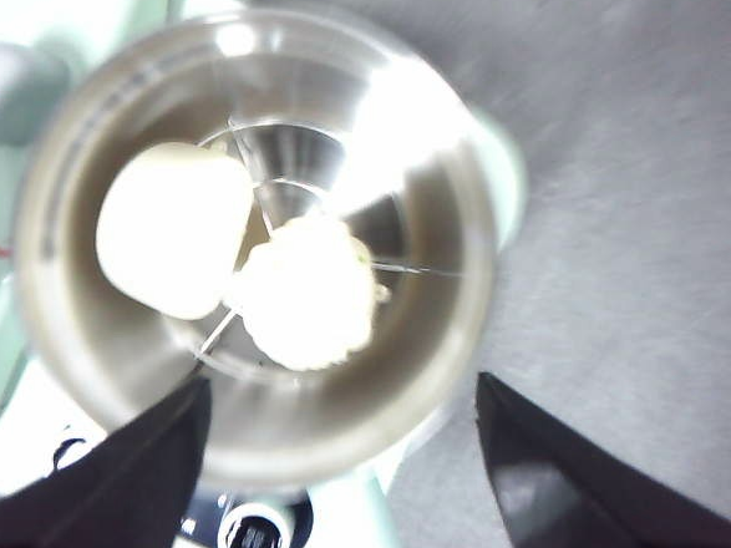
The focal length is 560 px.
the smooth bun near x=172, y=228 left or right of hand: left
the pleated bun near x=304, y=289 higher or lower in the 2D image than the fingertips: higher
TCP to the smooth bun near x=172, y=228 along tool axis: 0.07 metres
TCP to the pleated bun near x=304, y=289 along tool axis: 0.08 metres
